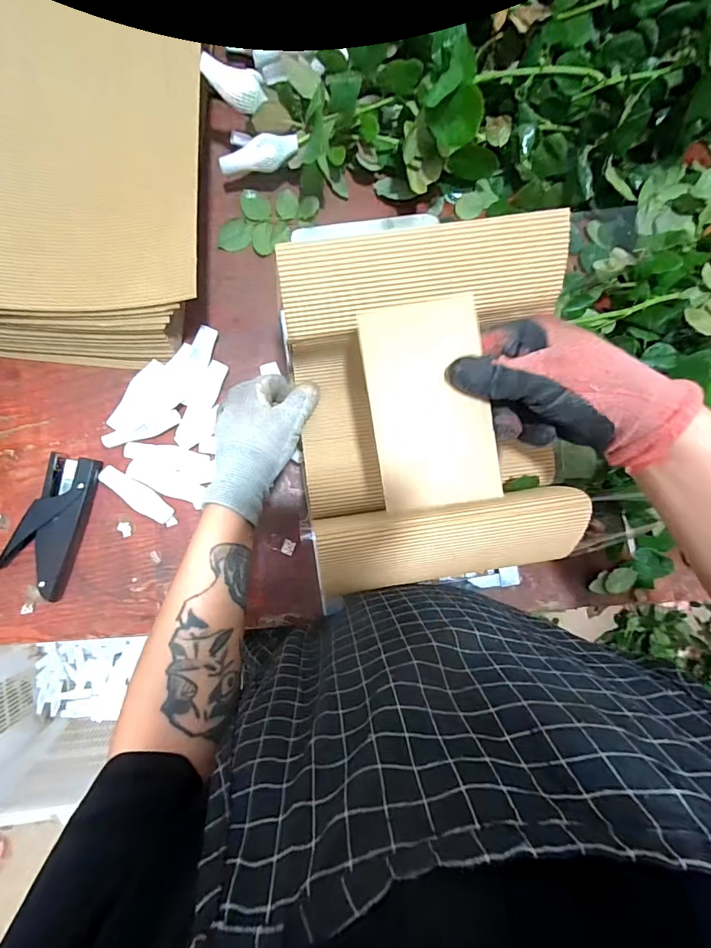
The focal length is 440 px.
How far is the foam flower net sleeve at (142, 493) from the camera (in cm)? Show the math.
Opposite edges: (100, 472), (177, 522)
Actual span ≈ 10.0 cm
Span in the image = √((177 - 100)² + (522 - 472)²) = 92 px
Depth = focal length · actual span / span in the image = 440 · 10.0 / 92 = 47.8 cm
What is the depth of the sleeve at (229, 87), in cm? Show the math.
Opposite edges: (202, 52), (259, 109)
Actual span ≈ 7.9 cm
Span in the image = √((259 - 202)² + (109 - 52)²) = 81 px
Depth = focal length · actual span / span in the image = 440 · 7.9 / 81 = 42.9 cm
